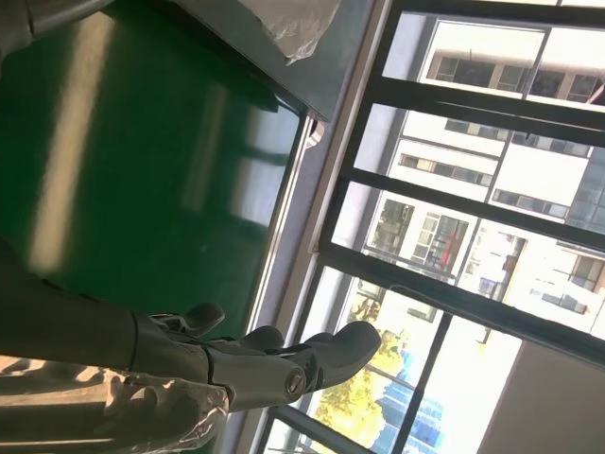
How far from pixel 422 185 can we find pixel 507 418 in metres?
1.371

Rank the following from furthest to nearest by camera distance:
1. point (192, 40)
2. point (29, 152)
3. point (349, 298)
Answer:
point (349, 298)
point (192, 40)
point (29, 152)

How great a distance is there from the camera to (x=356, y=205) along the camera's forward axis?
2776 mm

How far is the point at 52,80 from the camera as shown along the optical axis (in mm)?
297

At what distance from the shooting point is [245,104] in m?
0.548

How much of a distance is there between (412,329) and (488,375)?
46.8cm

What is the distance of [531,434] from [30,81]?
245.7 centimetres

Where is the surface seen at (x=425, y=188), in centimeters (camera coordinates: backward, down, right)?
(-263.5, -24.0, 76.7)

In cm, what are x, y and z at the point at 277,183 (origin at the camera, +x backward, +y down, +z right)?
(-70.9, -7.6, -4.5)

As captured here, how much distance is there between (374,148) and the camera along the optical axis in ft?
8.957

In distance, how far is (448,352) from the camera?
2.483 meters

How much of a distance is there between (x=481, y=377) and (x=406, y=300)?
23.28 inches

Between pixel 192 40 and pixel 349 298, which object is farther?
pixel 349 298

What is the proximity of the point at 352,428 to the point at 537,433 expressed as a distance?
1086 millimetres

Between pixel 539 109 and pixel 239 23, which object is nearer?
pixel 239 23

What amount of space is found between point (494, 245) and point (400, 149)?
83.9cm

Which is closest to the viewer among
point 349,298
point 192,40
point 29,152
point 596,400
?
point 29,152

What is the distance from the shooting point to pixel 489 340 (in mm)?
2393

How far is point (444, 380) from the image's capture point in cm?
247.7

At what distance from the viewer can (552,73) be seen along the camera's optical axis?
8.090 ft

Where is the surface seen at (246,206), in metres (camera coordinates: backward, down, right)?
(-0.638, -0.032, -0.090)

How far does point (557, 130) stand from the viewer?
237.8 cm
